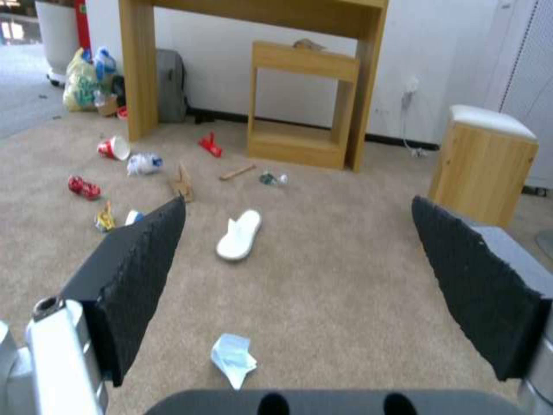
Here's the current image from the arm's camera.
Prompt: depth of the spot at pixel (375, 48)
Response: roughly 1.46 m

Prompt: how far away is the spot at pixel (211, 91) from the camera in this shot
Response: roughly 2.16 m

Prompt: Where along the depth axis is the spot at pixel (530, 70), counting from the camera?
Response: roughly 1.47 m

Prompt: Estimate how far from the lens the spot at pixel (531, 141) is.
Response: roughly 0.87 m

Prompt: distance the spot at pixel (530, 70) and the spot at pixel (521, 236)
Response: roughly 0.70 m

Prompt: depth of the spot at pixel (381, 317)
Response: roughly 0.81 m

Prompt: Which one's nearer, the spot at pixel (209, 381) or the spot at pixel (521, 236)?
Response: the spot at pixel (209, 381)

